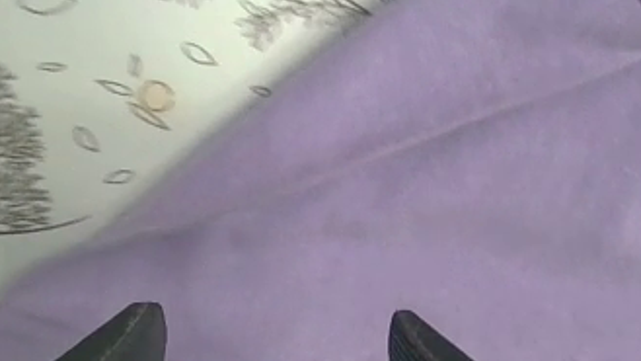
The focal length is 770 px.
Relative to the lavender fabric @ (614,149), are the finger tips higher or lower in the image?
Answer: Lower.
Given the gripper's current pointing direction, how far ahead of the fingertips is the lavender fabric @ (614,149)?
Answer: Approx. 2.8 inches.
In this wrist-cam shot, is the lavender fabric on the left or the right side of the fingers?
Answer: Right.
